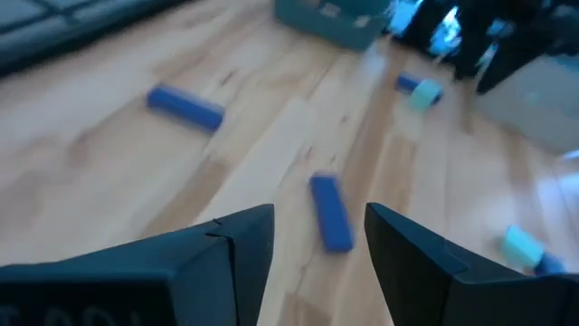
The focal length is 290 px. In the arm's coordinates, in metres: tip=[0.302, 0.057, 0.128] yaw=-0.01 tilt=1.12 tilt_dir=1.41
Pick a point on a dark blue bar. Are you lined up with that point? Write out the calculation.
Dark blue bar: at (332, 210)
Where the gripper would land if it went straight down: (252, 318)
Error right in the picture ≈ 0.061 m
Error up in the picture ≈ 0.090 m
Picture right, in the arm's axes = (cos(yaw), sin(yaw)) = (cos(-0.01), sin(-0.01)) = (1.000, -0.010)
Picture up, in the arm's axes = (-sin(yaw), cos(yaw)) = (0.010, 1.000)
Move = error right · picture right + error up · picture up = 0.061 · (1.000, -0.010) + 0.090 · (0.010, 1.000) = (0.062, 0.089) m
New position = tip + move = (0.302, 0.057) + (0.062, 0.089) = (0.364, 0.146) m
Length of the move = √(0.062² + 0.089²) = 0.108 m
Lined up (within 0.02 m)? 0.108 ≥ 0.02, so no
